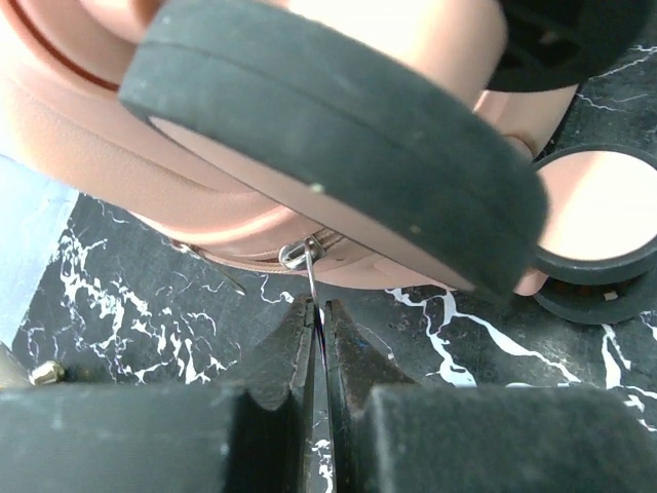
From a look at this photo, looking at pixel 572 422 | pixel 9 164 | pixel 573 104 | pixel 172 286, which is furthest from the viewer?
pixel 9 164

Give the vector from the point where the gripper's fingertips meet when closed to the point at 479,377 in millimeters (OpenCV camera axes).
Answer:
(74, 42, 58)

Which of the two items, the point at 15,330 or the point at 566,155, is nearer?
the point at 566,155

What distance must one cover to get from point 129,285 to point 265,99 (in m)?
0.403

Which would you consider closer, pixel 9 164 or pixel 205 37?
pixel 205 37

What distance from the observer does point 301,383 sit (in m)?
0.076

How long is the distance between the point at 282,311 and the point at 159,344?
0.436 ft

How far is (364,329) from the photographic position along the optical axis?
252 millimetres

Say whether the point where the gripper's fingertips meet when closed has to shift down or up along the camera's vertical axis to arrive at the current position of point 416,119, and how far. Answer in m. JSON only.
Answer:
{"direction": "up", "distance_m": 0.035}

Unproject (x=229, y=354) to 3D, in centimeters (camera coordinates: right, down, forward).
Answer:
(-6.9, 7.6, 31.0)

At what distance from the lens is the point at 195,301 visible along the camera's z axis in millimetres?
350

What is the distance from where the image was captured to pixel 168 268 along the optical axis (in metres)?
0.384

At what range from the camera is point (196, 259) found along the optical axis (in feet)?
1.198

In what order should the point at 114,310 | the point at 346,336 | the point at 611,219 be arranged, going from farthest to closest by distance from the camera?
the point at 114,310 > the point at 611,219 > the point at 346,336

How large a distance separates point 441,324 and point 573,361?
6.1cm

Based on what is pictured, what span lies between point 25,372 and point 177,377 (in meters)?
0.158

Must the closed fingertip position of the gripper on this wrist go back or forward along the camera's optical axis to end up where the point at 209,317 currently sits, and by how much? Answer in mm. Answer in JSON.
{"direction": "forward", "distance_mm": 185}

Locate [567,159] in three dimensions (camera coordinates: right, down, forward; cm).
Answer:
(8.8, -3.2, 16.3)

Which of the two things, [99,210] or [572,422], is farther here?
[99,210]

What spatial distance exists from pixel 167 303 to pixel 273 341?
297 millimetres

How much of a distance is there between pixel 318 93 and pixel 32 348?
574mm

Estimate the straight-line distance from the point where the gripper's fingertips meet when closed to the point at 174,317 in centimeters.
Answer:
24.8

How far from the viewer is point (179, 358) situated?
34.1cm

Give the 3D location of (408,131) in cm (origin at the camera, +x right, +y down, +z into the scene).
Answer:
(1.0, -1.5, 5.7)

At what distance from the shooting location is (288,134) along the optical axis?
2.28 inches

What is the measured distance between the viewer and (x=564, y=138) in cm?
21.6

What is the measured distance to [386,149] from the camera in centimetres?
5.7
